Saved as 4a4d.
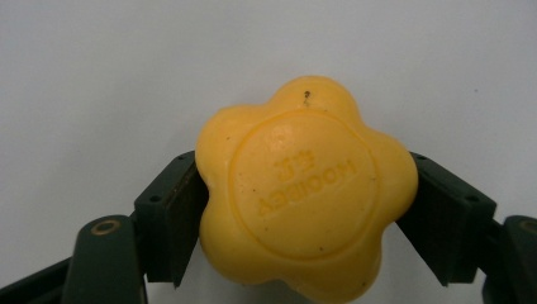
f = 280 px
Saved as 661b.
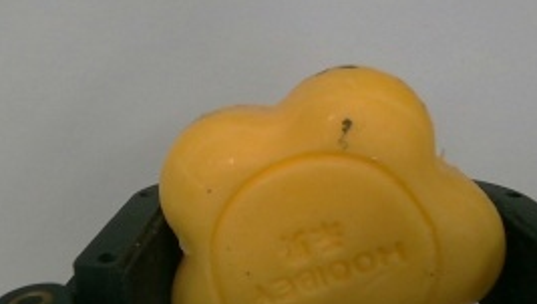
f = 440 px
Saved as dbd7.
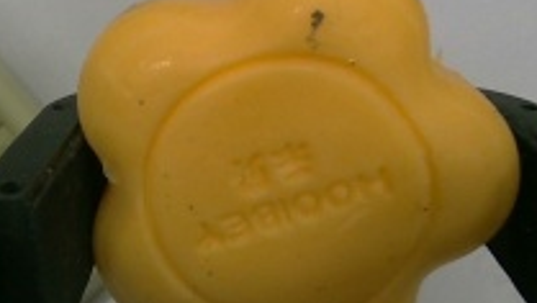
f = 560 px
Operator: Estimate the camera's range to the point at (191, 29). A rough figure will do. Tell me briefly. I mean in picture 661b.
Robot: That's 7 inches.
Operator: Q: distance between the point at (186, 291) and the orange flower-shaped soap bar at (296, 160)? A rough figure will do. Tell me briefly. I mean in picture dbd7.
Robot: About 1 inch, straight-line.
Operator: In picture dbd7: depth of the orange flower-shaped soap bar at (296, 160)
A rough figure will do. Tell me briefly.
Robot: I'd estimate 3 inches.
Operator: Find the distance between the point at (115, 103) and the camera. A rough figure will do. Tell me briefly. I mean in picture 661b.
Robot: The depth is 7 inches.
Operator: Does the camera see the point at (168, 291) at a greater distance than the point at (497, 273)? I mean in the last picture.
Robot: No.
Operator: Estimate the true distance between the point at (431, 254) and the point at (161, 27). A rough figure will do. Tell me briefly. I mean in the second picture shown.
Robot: Around 6 inches, point to point.
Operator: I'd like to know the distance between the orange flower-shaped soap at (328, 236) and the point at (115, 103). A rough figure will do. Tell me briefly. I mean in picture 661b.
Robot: About 5 inches apart.
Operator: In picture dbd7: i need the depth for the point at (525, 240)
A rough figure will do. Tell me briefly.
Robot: About 3 inches.
